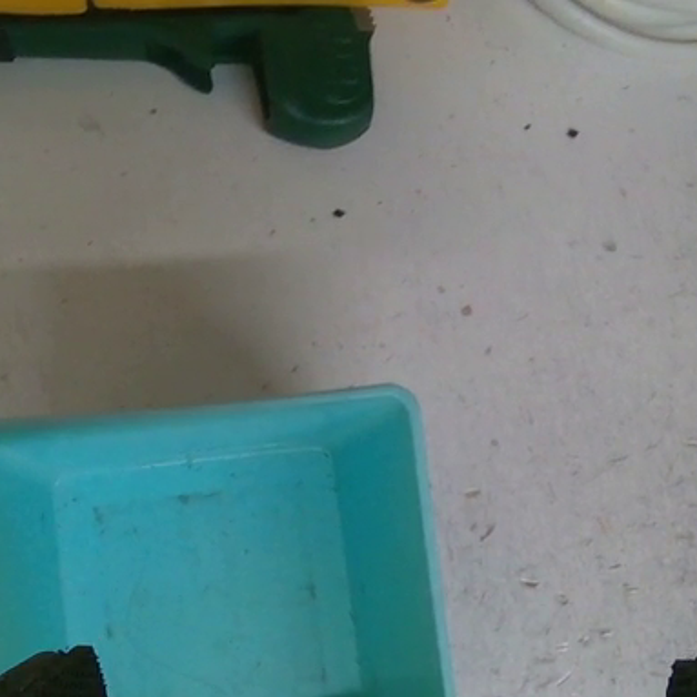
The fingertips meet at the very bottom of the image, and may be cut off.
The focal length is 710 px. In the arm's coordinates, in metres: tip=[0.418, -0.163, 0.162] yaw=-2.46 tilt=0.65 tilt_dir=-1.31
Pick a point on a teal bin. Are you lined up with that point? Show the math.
Teal bin: at (239, 554)
Going straight down, the gripper lands at: (265, 608)
Error right in the picture ≈ -0.008 m
Error up in the picture ≈ 0.018 m
Picture right, in the arm's axes = (cos(yaw), sin(yaw)) = (cos(-2.46), sin(-2.46)) = (-0.777, -0.630)
Picture up, in the arm's axes = (-sin(yaw), cos(yaw)) = (0.630, -0.777)
Move = error right × picture right + error up × picture up = -0.008 × (-0.777, -0.630) + 0.018 × (0.630, -0.777) = (0.018, -0.009) m
New position = tip + move = (0.418, -0.163) + (0.018, -0.009) = (0.436, -0.172) m
Distance to move = √(0.018² + (-0.009)²) = 0.02012 m
Lined up (within 0.02 m)? 0.02012 ≥ 0.02, so no
